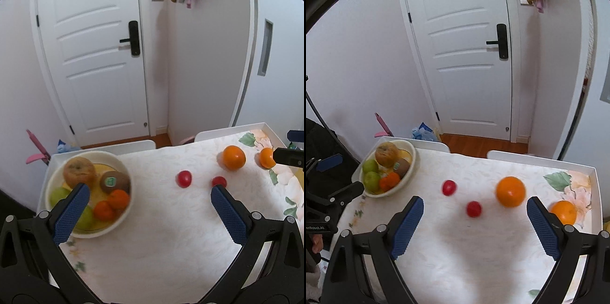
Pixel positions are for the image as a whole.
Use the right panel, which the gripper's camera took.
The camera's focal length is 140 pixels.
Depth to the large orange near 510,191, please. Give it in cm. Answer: 24.6 cm
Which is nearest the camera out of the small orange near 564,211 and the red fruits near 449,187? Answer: the small orange
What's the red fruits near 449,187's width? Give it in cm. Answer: 3.1 cm
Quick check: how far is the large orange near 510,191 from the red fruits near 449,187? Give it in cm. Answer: 12.7 cm
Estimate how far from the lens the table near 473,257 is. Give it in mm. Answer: 214 mm
